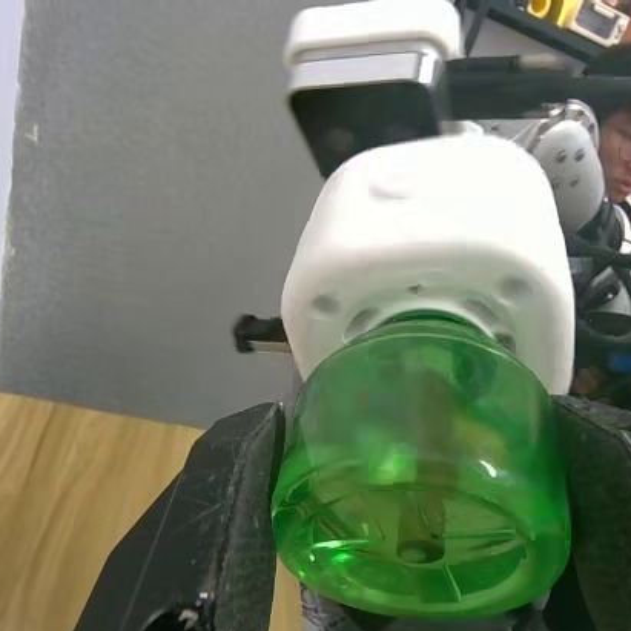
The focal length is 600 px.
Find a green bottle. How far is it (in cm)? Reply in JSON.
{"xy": [415, 476], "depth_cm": 7.7}
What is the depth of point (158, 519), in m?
0.067
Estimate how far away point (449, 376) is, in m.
0.088
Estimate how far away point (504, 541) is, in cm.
8.4
